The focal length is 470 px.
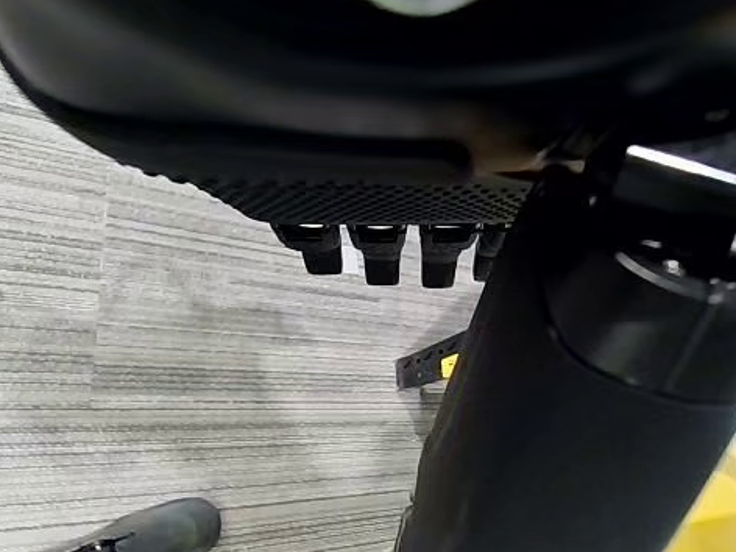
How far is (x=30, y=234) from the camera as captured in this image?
54.1 cm

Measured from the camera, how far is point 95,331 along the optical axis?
1.758 ft

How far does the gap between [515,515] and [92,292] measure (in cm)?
57.8

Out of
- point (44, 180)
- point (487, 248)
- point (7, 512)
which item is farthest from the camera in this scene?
point (44, 180)

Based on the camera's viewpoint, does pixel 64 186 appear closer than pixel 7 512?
No

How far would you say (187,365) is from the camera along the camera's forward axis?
1.830 ft

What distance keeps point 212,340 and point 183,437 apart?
0.112 m

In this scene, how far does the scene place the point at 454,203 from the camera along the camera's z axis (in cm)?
8.8

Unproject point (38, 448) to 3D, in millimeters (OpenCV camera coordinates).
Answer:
(-321, 170, 487)

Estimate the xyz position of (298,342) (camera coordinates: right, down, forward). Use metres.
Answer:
(-0.088, 0.084, 0.615)

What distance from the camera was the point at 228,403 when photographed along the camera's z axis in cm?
56.1

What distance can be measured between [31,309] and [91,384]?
9.6cm

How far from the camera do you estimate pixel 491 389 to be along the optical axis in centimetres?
6.0

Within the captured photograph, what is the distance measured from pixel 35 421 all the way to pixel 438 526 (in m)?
0.551

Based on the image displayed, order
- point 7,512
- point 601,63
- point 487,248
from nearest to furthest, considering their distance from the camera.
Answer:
point 601,63, point 487,248, point 7,512

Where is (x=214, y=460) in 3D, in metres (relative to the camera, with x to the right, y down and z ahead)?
(-0.171, 0.207, 0.538)

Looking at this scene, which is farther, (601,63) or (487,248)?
(487,248)

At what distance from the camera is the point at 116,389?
0.525 metres

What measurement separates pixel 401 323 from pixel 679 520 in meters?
0.627

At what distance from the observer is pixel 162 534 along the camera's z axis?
1.574 ft

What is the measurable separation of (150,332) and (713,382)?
58.0 cm

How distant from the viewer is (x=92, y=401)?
0.515 metres
